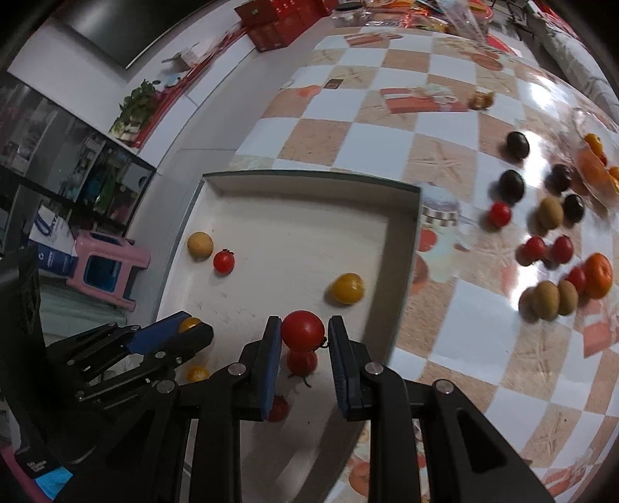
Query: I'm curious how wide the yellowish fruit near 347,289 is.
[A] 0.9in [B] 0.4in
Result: A
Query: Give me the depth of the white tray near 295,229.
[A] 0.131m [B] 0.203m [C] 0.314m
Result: B
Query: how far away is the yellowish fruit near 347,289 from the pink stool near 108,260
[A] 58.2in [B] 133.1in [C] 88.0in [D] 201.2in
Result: A
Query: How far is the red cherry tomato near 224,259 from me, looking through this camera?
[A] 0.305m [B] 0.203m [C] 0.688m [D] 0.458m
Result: B
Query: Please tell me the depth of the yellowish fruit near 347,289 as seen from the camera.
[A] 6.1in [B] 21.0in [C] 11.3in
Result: A
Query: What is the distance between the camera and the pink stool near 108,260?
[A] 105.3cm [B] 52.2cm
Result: A
